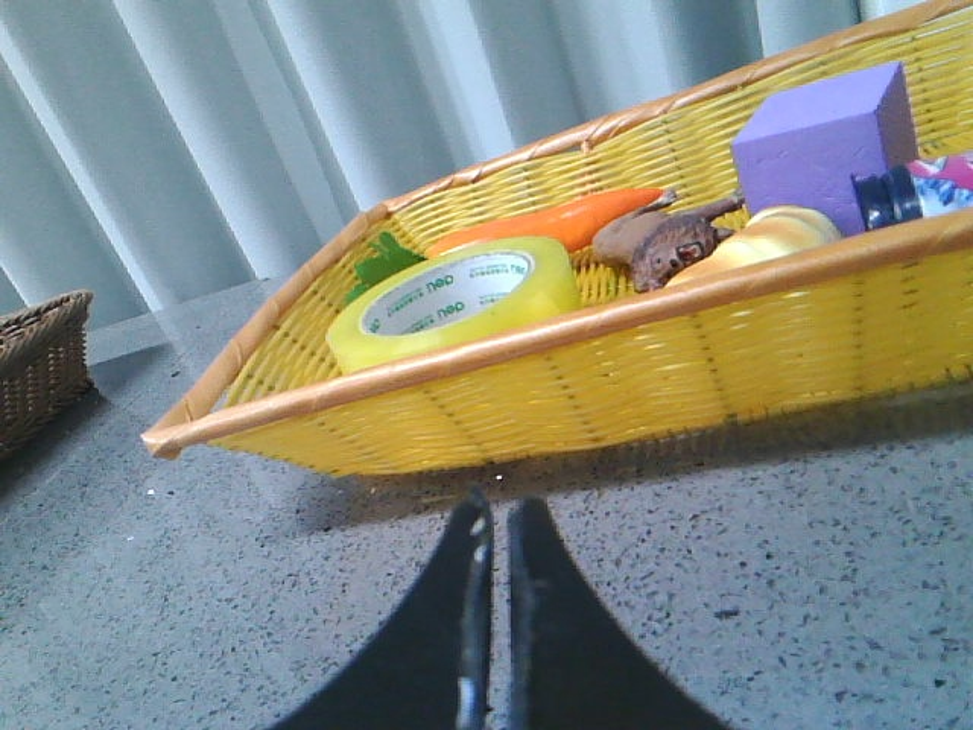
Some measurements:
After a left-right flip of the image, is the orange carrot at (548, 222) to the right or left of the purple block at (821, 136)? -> right
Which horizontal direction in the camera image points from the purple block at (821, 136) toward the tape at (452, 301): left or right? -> left
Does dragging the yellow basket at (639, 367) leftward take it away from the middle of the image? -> no
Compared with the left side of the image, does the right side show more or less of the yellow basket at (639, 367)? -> more
